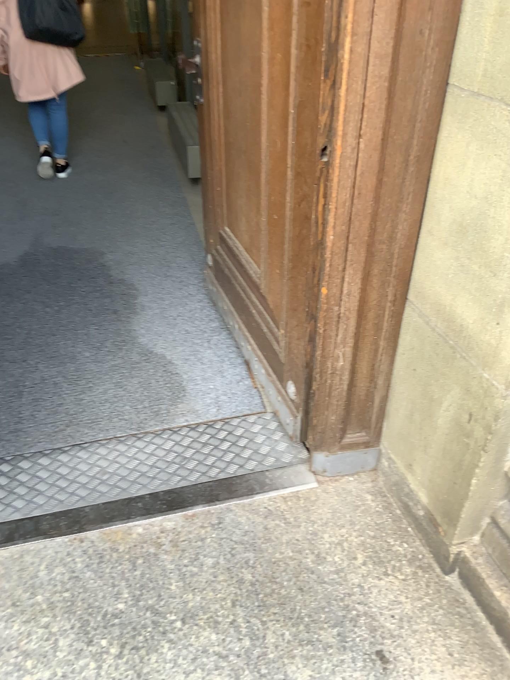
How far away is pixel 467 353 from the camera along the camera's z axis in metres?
1.21

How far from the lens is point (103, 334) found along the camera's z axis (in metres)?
2.49

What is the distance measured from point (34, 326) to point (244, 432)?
1.19m

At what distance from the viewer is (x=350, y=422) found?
166 cm

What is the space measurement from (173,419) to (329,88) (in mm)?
1278

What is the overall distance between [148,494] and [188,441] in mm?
268

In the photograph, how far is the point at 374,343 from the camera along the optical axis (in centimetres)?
152

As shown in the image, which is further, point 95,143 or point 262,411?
point 95,143

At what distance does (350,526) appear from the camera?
1617 mm

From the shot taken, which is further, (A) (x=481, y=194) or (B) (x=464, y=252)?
(B) (x=464, y=252)

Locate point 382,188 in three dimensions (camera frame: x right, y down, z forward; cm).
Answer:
(28, -33, 125)

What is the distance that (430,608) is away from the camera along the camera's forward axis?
1.42 metres

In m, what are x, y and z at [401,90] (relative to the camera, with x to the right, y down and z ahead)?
(0.29, -0.50, 1.14)

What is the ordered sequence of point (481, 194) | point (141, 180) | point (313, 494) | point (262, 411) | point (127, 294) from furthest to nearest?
point (141, 180)
point (127, 294)
point (262, 411)
point (313, 494)
point (481, 194)

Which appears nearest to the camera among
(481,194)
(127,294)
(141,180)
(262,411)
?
(481,194)

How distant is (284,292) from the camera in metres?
1.67

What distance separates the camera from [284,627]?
138 cm

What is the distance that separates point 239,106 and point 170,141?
3.04 meters

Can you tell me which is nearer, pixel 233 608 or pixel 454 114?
pixel 454 114

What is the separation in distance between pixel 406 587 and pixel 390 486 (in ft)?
0.99

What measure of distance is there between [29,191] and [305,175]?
308cm

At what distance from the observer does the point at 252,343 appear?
208cm

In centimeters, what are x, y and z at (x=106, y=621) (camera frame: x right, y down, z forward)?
(-37, 70, 139)
